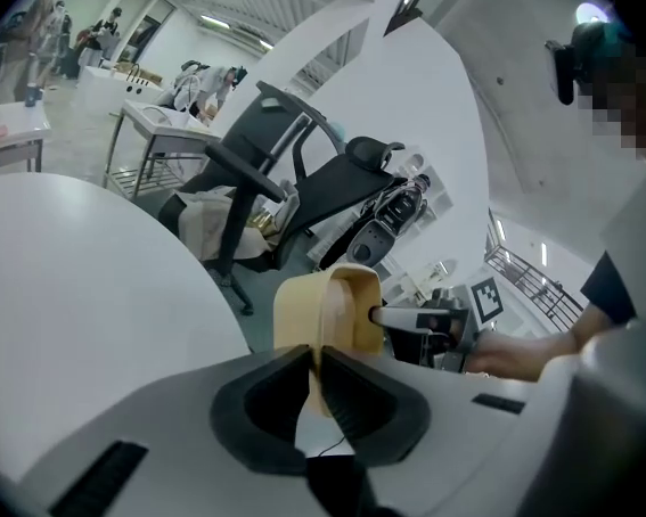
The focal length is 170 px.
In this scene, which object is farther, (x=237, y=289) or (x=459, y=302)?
(x=237, y=289)

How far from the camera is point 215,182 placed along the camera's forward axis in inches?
34.53

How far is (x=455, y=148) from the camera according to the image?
6.131 feet

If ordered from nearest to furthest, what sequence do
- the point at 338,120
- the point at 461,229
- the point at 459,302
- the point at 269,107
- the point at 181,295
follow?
the point at 181,295 → the point at 459,302 → the point at 269,107 → the point at 338,120 → the point at 461,229

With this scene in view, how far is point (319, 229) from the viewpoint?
252.9cm

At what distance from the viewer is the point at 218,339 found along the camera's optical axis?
0.543ft

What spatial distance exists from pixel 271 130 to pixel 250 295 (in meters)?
1.006

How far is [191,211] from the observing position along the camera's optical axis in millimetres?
423

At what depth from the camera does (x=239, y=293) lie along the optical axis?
86.3cm

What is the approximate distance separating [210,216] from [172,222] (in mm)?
140

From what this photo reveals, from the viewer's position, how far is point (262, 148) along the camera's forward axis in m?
0.789

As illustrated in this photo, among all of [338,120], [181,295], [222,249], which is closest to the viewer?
[181,295]

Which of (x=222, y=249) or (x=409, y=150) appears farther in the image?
(x=409, y=150)

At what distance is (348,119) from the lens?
1776mm

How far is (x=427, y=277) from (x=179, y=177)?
12.030 ft

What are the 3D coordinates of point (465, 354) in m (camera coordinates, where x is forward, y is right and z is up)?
(0.166, 0.183, -0.120)

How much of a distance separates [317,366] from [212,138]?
1678 mm

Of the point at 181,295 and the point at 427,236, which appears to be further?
the point at 427,236

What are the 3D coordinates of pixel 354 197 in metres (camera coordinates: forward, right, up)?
(0.576, 0.111, 0.211)

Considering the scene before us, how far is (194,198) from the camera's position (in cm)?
52.1

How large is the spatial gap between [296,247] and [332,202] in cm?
145.7

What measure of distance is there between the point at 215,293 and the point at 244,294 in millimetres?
754

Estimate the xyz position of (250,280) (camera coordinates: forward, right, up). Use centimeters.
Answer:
(113.4, -50.9, -15.4)
